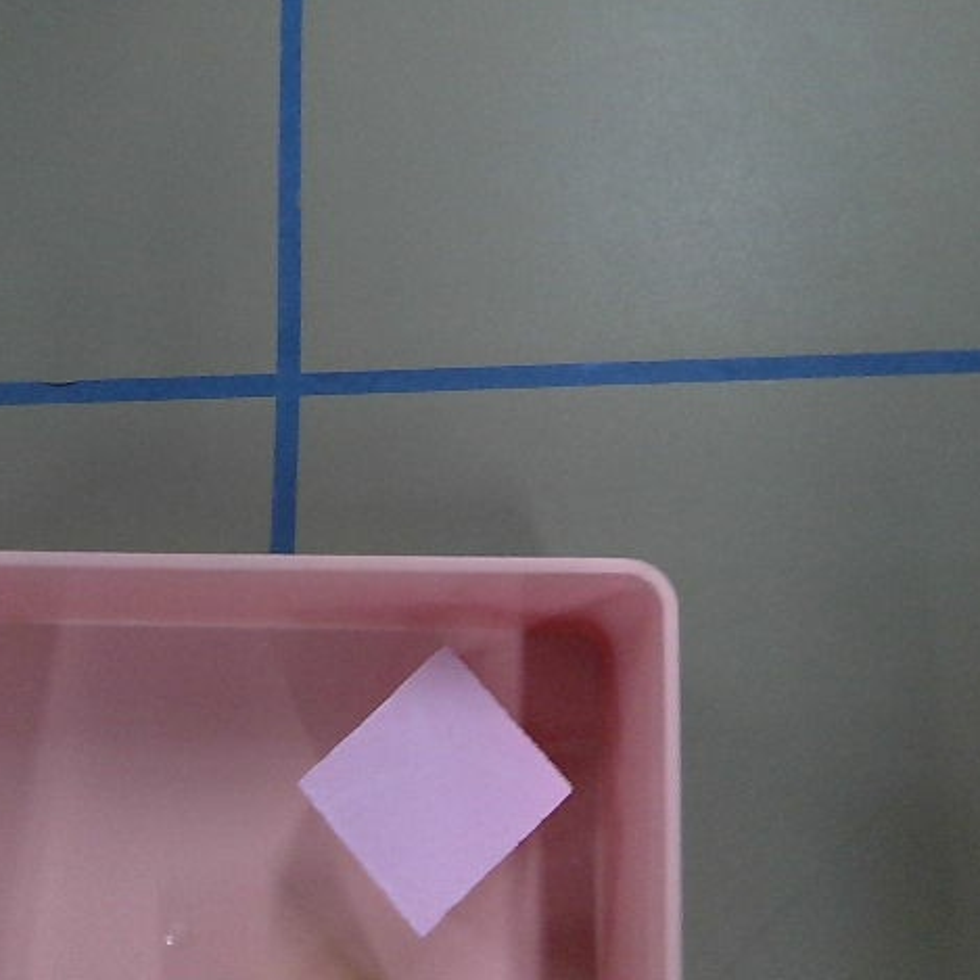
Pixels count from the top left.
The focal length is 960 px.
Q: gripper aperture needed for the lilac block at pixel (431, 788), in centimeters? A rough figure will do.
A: It measures about 6 cm.
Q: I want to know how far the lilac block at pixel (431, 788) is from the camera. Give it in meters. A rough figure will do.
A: It's roughly 0.30 m from the lens.
